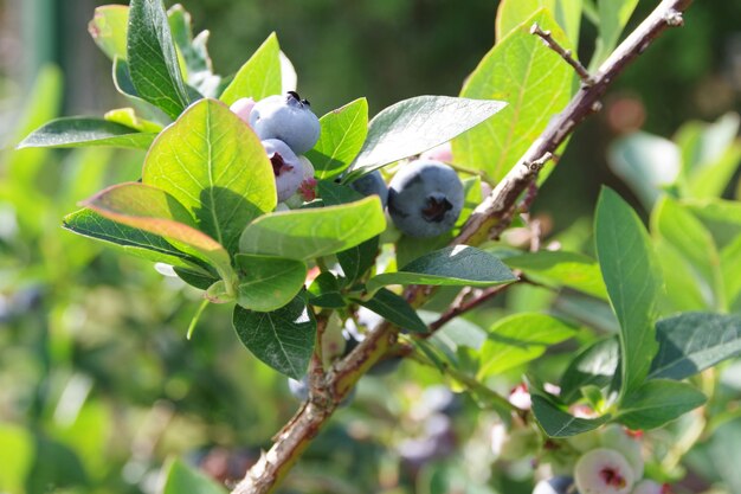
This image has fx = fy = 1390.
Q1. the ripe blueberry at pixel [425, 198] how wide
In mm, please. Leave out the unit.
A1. 15

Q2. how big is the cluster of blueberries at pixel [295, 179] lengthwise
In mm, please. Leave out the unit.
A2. 46

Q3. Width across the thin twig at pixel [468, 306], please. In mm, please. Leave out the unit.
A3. 2

